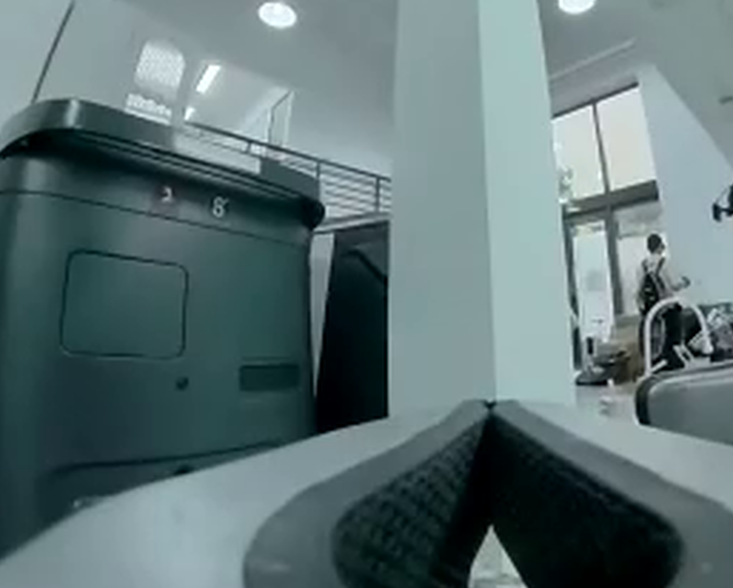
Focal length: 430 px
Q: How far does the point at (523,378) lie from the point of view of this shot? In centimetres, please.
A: 60.4 cm
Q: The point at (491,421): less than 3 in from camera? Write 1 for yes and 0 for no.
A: 0
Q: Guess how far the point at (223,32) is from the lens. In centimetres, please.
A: 373.4 cm
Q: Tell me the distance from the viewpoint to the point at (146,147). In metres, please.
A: 0.527 m
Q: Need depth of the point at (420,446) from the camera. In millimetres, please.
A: 90 mm
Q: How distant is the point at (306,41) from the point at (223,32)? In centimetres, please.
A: 81.9 cm
